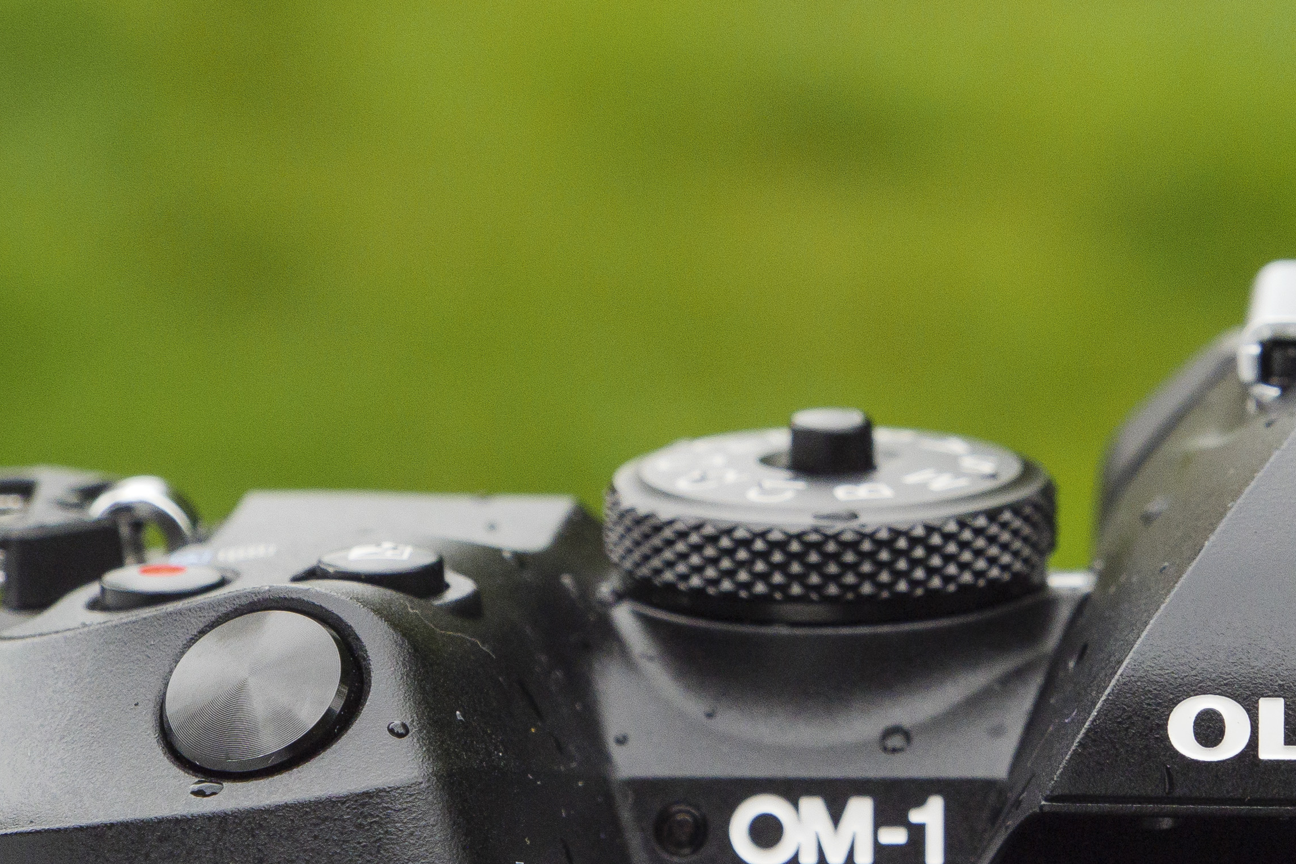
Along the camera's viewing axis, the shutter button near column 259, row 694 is 237 millimetres out.
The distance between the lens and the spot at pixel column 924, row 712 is 250 millimetres.
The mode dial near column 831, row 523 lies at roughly 251 millimetres from the camera.
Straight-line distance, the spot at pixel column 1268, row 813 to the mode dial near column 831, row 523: 32 millimetres.
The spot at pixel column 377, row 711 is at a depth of 238 millimetres.
